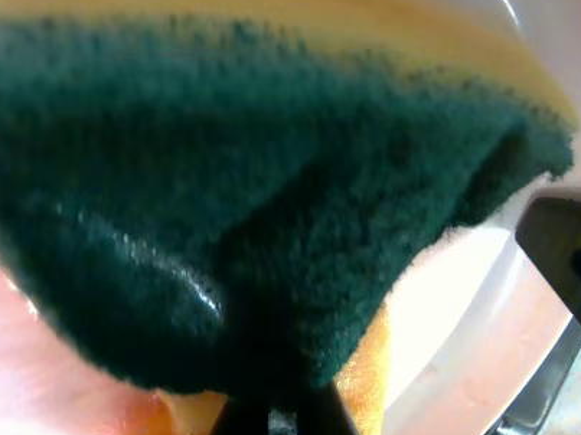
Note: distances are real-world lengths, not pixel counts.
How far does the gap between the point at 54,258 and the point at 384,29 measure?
7.1cm

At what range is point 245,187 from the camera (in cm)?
8.2

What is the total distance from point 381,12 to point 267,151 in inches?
1.34

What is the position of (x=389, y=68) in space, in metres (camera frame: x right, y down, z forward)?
(0.018, -0.028, 0.086)

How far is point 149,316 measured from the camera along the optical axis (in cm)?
8.7

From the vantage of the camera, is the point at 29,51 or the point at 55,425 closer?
the point at 29,51

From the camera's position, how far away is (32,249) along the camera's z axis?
7.6 centimetres

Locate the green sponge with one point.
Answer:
(229, 216)

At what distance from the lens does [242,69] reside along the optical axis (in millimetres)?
75

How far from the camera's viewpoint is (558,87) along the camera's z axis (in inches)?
4.60

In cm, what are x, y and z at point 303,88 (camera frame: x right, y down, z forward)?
(0.2, -2.2, 8.0)

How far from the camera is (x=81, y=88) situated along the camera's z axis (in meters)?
0.067

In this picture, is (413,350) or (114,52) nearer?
(114,52)

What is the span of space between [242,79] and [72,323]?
2.12 inches

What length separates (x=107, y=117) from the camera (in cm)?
7.0

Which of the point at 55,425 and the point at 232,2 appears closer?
the point at 232,2

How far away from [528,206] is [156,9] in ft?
0.384

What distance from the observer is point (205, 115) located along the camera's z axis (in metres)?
0.075
